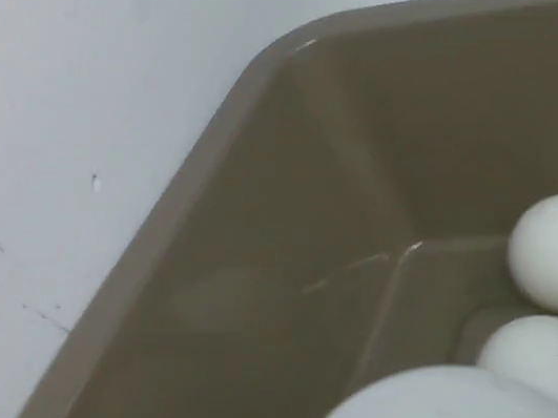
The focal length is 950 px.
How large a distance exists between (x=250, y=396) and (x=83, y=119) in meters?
0.094

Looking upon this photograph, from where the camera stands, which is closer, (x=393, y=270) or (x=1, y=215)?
(x=1, y=215)

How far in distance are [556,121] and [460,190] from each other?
4.8 centimetres

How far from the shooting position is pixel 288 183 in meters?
0.323

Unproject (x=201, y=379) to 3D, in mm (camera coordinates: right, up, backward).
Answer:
(-22, -49, -275)

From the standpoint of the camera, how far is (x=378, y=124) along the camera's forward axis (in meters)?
0.346

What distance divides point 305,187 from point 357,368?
69 mm

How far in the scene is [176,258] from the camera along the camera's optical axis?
0.893ft

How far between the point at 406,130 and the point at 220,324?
106 millimetres

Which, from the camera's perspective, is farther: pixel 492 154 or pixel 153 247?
pixel 492 154

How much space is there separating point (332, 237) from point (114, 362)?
116mm

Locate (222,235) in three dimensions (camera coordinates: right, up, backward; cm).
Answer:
(-1.7, -0.8, -29.1)

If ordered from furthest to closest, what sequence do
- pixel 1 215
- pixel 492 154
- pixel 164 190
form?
pixel 492 154 > pixel 164 190 > pixel 1 215

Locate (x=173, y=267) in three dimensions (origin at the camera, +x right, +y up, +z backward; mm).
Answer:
(-29, -16, -271)

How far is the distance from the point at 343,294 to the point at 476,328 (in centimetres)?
5.0

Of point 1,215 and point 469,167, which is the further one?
point 469,167

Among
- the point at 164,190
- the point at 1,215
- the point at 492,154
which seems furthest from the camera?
the point at 492,154

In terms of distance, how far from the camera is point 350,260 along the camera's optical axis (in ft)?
1.154

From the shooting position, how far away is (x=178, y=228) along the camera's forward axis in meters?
0.274

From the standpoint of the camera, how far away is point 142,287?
25.9 centimetres

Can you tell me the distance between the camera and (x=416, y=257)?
367mm

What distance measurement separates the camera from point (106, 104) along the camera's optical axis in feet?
0.898

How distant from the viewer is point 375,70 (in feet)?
1.100
